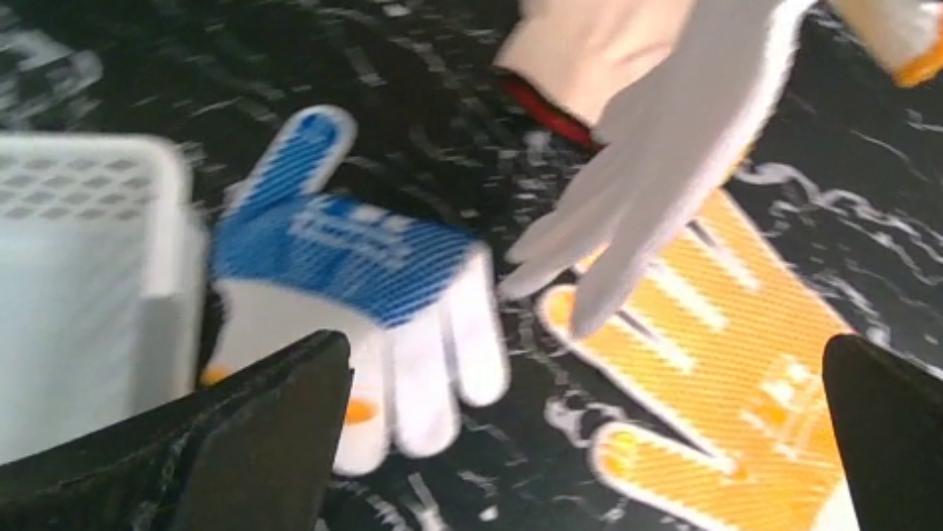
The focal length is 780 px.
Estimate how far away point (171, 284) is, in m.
0.28
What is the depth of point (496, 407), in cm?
37.0
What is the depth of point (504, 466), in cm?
36.1
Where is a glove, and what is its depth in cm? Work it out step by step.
Position in the image: (308, 262)
Opposite edges: (233, 205), (459, 421)
Size in pixels = √((459 − 233)² + (421 − 205)²) = 313 px
Real size ≈ 15.2 cm
Depth = focal length × real size ÷ size in pixels = 780 × 15.2 ÷ 313 = 37.9 cm
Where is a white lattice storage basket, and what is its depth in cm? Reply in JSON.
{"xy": [86, 236], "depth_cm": 36.0}
